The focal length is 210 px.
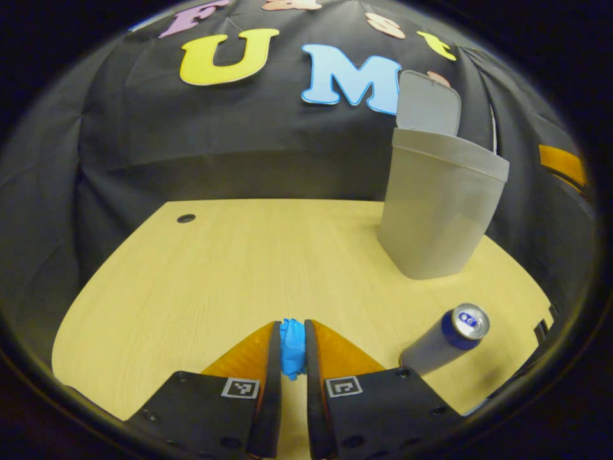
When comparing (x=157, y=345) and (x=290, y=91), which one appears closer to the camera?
(x=157, y=345)

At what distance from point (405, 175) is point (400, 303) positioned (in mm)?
264

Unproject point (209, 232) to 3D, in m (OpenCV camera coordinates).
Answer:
(-0.243, 0.007, 0.473)

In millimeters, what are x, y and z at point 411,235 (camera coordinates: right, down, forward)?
(200, 10, 353)

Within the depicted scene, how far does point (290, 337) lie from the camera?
0.109 m

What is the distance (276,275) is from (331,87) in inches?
24.93

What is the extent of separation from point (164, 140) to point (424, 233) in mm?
784

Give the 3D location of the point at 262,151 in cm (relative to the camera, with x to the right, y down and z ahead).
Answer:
(-13.5, -28.2, 59.2)

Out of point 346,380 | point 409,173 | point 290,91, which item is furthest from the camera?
point 290,91

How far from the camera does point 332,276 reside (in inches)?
14.37

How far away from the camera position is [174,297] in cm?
27.1

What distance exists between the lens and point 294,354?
0.096m

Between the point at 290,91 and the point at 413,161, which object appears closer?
the point at 413,161

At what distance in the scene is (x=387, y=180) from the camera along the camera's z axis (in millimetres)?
693

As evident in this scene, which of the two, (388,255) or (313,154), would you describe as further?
(313,154)

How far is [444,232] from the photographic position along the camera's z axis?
0.297m

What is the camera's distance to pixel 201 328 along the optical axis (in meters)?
0.230

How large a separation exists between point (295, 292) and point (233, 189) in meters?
0.488

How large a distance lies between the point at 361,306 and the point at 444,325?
162mm

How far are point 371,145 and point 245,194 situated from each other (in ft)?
1.552

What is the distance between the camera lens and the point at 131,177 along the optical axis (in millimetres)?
543

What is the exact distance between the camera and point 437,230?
0.302 m

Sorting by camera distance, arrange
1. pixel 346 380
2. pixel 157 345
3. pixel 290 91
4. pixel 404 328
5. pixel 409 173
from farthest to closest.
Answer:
1. pixel 290 91
2. pixel 409 173
3. pixel 404 328
4. pixel 157 345
5. pixel 346 380
